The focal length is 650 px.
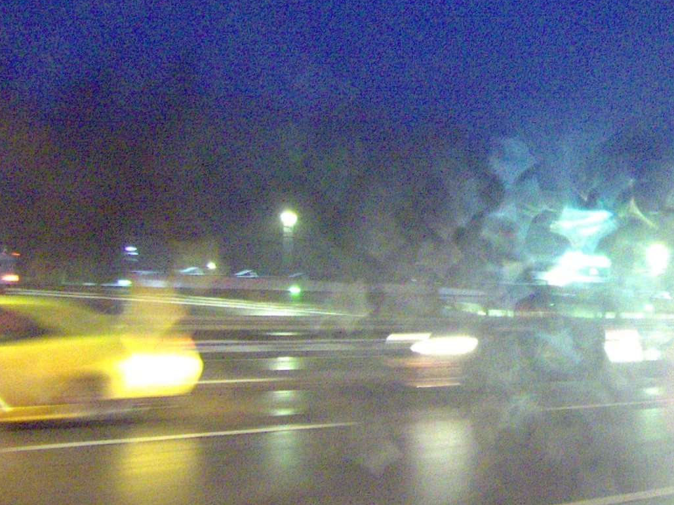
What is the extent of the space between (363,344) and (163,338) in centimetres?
815

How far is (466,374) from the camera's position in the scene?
8764mm

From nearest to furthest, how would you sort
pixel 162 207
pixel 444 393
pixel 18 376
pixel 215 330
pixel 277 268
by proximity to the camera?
pixel 18 376, pixel 444 393, pixel 215 330, pixel 162 207, pixel 277 268

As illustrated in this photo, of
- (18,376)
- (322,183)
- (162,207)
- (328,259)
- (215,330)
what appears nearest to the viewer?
(18,376)

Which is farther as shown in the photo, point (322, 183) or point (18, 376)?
point (322, 183)

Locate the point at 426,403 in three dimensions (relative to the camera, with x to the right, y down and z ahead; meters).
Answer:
(1.22, 1.97, 8.60)

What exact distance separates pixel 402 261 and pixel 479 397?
23250 mm

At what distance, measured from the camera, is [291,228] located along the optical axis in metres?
30.6

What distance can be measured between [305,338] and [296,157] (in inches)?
573

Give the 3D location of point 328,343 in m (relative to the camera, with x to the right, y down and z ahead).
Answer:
(-0.15, 2.00, 14.84)

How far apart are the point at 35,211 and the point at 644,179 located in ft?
144

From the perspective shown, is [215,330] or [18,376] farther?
[215,330]

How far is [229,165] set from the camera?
48.8 metres

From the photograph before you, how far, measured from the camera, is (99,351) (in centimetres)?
709

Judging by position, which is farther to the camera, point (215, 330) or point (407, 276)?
point (407, 276)

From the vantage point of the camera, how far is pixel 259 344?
566 inches

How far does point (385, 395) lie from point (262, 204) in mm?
22886

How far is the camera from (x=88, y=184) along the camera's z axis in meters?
24.8

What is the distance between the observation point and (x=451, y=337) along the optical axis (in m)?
8.82

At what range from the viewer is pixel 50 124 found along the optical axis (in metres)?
27.9

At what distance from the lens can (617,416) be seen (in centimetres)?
725

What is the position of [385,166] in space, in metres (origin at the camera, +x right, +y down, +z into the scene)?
(2.55, -4.18, 33.06)

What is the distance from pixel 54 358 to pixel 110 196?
21.3 meters
